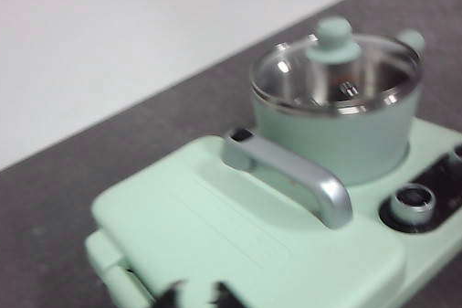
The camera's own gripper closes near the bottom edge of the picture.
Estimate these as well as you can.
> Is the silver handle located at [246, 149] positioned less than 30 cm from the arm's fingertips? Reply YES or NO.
YES
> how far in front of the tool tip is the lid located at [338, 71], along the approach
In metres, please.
approximately 0.295 m
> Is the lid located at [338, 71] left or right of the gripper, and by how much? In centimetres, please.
right 12.9 cm
